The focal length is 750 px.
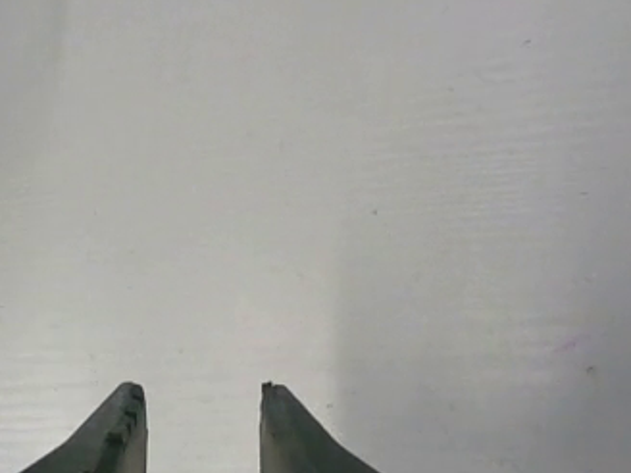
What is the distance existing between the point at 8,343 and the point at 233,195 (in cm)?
12.5

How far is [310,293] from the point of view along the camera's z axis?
0.280 metres

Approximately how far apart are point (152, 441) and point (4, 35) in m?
0.204

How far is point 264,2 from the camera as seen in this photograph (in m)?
0.306

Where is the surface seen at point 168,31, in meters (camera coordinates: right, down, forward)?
(-0.062, -0.086, 0.319)

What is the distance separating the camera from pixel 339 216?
0.282 metres

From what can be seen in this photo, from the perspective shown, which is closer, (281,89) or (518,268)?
(518,268)

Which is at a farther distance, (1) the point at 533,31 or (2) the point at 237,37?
(2) the point at 237,37

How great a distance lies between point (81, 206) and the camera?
31.8 cm

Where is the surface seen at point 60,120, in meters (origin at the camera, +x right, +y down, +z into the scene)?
(-0.114, -0.052, 0.330)

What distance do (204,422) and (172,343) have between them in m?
0.034

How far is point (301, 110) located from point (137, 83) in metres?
0.076

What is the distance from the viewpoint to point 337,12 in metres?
0.296

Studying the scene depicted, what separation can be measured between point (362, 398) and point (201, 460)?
0.226 ft

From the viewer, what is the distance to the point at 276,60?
30.1cm

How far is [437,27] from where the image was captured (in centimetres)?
28.3

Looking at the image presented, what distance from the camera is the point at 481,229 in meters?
0.266

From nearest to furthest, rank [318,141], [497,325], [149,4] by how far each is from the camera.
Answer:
1. [497,325]
2. [318,141]
3. [149,4]

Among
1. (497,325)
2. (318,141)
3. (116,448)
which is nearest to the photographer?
(116,448)

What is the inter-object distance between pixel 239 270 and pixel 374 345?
6.0 cm

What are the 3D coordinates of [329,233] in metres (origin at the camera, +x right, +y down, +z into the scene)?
(0.005, -0.001, 0.282)

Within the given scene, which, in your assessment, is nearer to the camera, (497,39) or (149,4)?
(497,39)

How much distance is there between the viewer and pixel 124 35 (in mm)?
326
